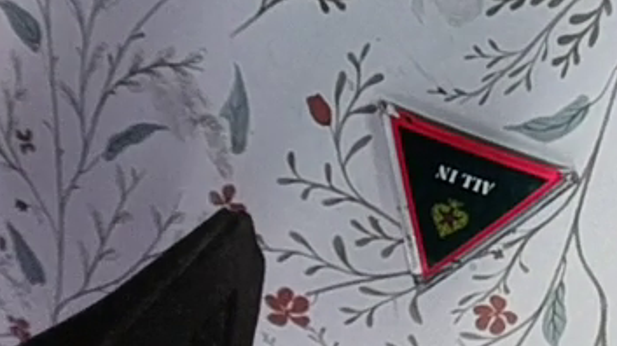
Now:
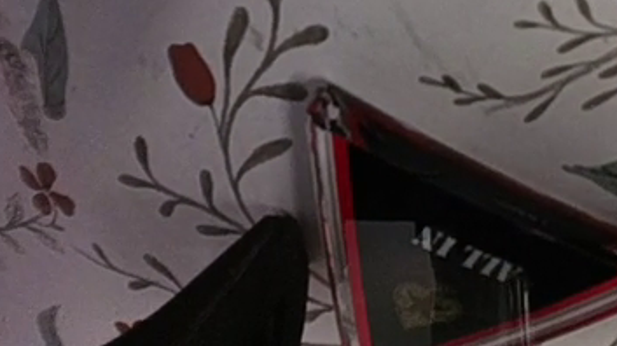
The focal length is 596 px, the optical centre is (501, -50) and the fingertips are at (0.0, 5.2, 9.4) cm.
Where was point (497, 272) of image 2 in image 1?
[481, 188]
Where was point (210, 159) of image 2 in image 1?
[329, 155]
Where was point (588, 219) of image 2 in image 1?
[524, 154]
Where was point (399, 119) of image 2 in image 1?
[421, 114]
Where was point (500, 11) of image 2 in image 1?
[457, 52]
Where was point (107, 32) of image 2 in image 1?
[272, 97]
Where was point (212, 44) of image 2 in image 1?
[329, 92]
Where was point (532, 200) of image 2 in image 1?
[492, 146]
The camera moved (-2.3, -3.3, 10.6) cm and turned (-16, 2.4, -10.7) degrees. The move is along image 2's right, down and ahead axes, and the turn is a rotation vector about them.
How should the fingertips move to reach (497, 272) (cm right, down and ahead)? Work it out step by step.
Match in image 1: (481, 188)
Lens distortion: noticeable, but triangulation still works here
Without the rotation = (481, 188) rotated by (16, -2.4, 10.7) degrees = (432, 2)
Shift in y = 2 - 272 = -270 px
Pixels from centre = 2 - (-50) = 52 px
Depth = (focal length * move down - pixels from centre * move ahead) / shift = (596 * (-3.3) - 52 * 10.6) / (-270) = (-1966.8 - 551.2) / (-270) = -2518 / (-270) = 9.3 cm
Right of the camera ~ -0.1 cm
Down from the camera ~ 5.6 cm
From the fingertips = (right, down, depth) - fingertips = (-0.1, 5.6, 9.3) - (0.0, 5.2, 9.4) = (-0.1, 0.4, -0.1) cm
Would closing now pinch that exact spot? yes
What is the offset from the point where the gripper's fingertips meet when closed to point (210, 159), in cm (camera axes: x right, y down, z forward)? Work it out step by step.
Match in image 1: (329, 155)
Lens distortion: noticeable, but triangulation still works here
Without the rotation = (329, 155) rotated by (16, -2.4, 10.7) degrees = (291, -52)
Shift in y = -52 - 159 = -211 px
Pixels from centre = -52 - (-50) = -2 px
Depth = (focal length * move down - pixels from centre * move ahead) / shift = (596 * (-3.3) - (-2) * 10.6) / (-211) = (-1966.8 - (-21.2)) / (-211) = -1945.6 / (-211) = 9.2 cm
Right of the camera ~ -5.1 cm
Down from the camera ~ 3.7 cm
From the fingertips = (right, down, depth) - fingertips = (-5.1, 3.7, 9.2) - (0.0, 5.2, 9.4) = (-5.1, -1.5, -0.2) cm
Would closing now pinch that exact spot? no
